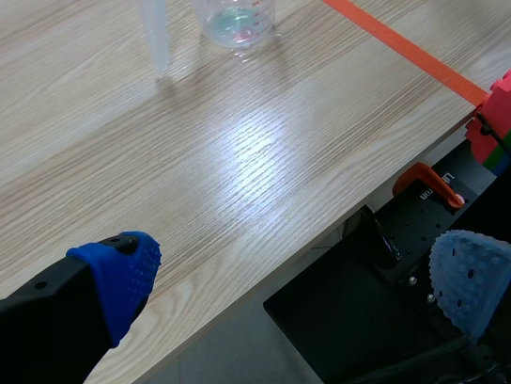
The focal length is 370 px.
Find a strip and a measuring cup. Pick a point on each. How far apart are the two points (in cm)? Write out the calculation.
Strip: pixel (437, 70), depth ≈ 33.4 cm
Measuring cup: pixel (235, 24), depth ≈ 33.2 cm
Offset in the image plane ≈ 18.9 cm
Depth offset = 33.4 − 33.2 = 0.2 cm
Distance = √(offset in the image plane² + depth offset²) = √(18.9² + 0.2²) = 18.9 cm
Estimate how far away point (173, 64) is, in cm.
35.5
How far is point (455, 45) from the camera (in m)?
0.346
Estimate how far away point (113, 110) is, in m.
0.335
